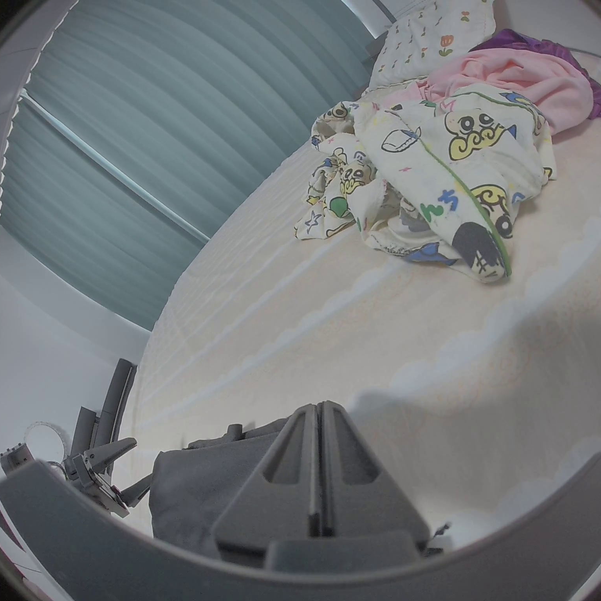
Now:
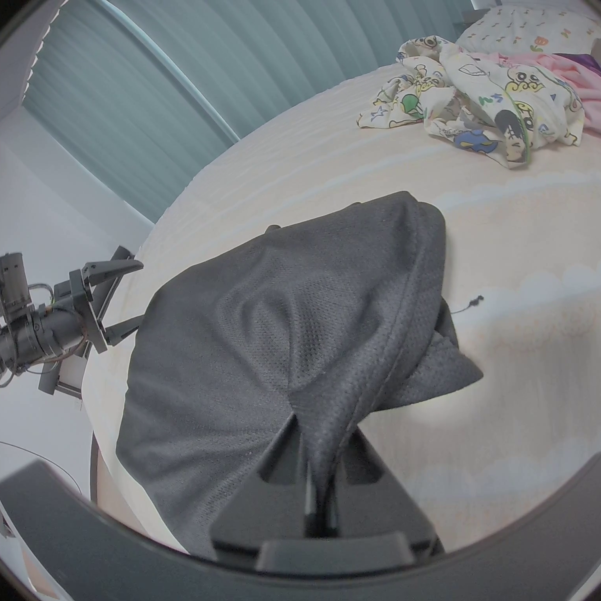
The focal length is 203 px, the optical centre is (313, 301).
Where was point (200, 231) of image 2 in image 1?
[182, 376]
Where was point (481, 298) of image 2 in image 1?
[448, 526]
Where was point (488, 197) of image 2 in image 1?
[460, 365]
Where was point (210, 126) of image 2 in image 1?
[179, 232]
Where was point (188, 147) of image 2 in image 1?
[163, 255]
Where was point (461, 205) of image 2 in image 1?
[426, 389]
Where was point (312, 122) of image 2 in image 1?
[260, 226]
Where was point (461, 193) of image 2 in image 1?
[424, 364]
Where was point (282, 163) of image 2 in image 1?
[238, 294]
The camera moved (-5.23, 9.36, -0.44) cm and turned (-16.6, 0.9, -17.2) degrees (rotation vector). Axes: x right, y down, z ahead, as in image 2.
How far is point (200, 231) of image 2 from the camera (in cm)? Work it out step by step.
In image 1: (182, 376)
Lens distortion: too large to triangulate
Depth by eye ~ 33.5 cm
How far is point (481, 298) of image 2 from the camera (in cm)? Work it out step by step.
In image 1: (448, 526)
Lens distortion: too large to triangulate
Depth by eye ~ 8.1 cm
